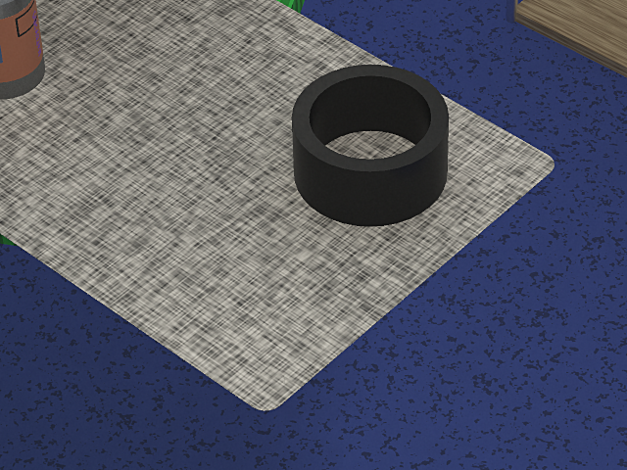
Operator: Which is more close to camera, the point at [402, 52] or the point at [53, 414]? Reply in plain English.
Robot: The point at [53, 414] is in front.
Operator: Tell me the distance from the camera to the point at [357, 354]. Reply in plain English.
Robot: Depth: 2.61 m.
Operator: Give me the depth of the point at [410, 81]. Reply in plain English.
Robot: Somewhere near 1.45 m.
